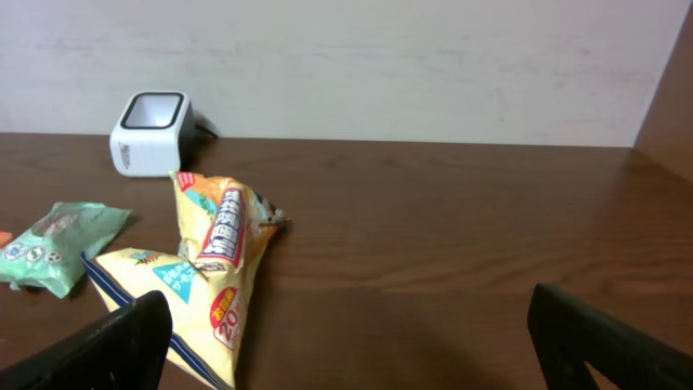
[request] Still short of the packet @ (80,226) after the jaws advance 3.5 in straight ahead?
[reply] yes
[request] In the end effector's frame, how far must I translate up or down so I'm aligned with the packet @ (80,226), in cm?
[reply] 9.5 cm down
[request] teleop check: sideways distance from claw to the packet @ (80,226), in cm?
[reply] 25.0 cm left
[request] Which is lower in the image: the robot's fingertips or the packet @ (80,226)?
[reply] the robot's fingertips
